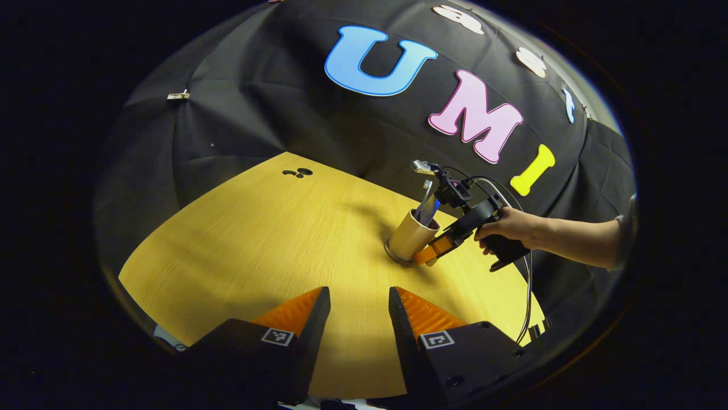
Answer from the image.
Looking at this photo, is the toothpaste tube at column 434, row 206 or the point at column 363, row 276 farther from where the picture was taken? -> the toothpaste tube at column 434, row 206
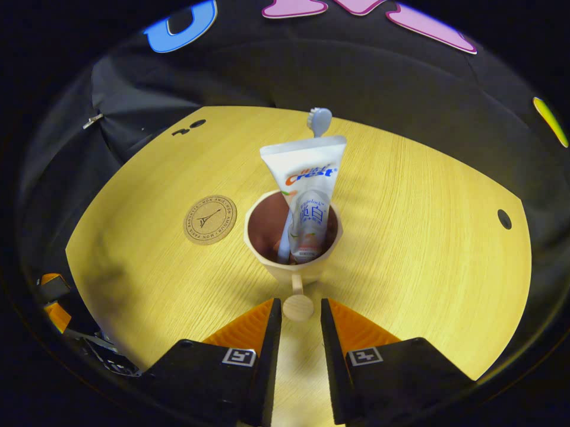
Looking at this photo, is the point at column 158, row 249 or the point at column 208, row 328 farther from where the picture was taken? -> the point at column 158, row 249
